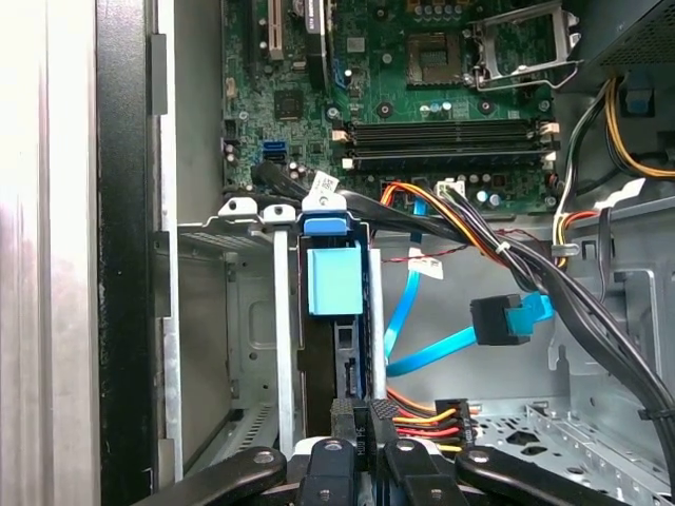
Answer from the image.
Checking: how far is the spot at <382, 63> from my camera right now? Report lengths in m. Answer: About 0.31 m.
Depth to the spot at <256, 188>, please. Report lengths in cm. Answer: About 30 cm.
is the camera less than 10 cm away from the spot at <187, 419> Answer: No.
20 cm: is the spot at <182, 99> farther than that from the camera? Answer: Yes.
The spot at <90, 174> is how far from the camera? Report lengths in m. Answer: About 0.33 m.
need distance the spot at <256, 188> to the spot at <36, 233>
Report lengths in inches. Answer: About 7 in.
